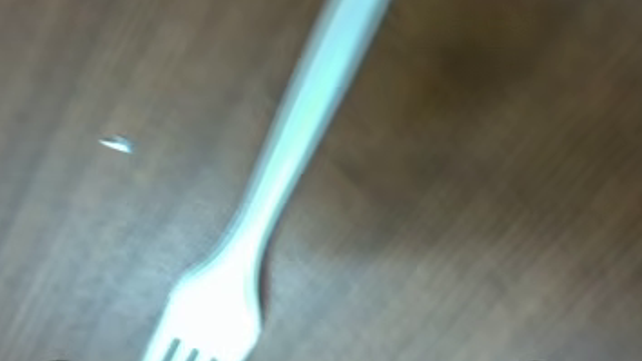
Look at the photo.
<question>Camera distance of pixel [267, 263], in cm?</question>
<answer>The depth is 17.0 cm.</answer>
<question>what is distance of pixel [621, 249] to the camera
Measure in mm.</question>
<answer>Maybe 151 mm.</answer>
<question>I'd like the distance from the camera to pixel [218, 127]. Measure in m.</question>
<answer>Looks like 0.165 m.</answer>
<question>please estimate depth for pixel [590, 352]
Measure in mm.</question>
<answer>I'd estimate 158 mm.</answer>
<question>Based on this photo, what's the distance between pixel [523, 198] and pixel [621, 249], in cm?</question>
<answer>It's about 2.7 cm.</answer>
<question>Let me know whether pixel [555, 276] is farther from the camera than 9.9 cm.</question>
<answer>yep</answer>
